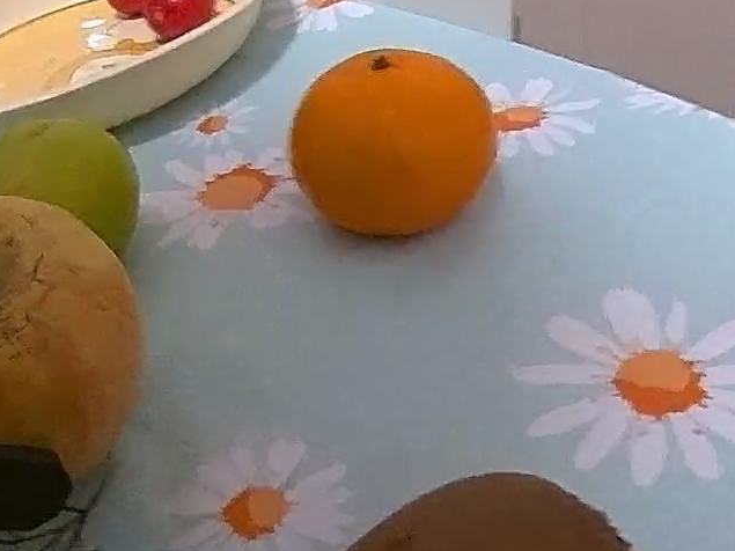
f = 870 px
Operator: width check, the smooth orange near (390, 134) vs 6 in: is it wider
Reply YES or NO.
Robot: NO
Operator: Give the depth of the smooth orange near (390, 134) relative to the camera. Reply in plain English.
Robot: Roughly 8.8 in from the viewpoint.
